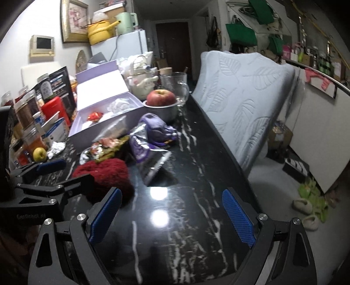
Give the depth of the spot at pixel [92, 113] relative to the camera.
The camera is 16.8 inches from the spot at pixel [92, 113].
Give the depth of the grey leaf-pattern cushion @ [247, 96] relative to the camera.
The camera is 13.9 inches from the grey leaf-pattern cushion @ [247, 96].
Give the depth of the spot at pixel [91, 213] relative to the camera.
The camera is 2.8 inches from the spot at pixel [91, 213].
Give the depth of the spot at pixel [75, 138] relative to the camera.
The camera is 11.0 inches from the spot at pixel [75, 138].
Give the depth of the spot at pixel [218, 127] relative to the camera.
The camera is 18.9 inches from the spot at pixel [218, 127].
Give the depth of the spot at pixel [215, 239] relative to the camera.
The camera is 5.4 inches from the spot at pixel [215, 239].
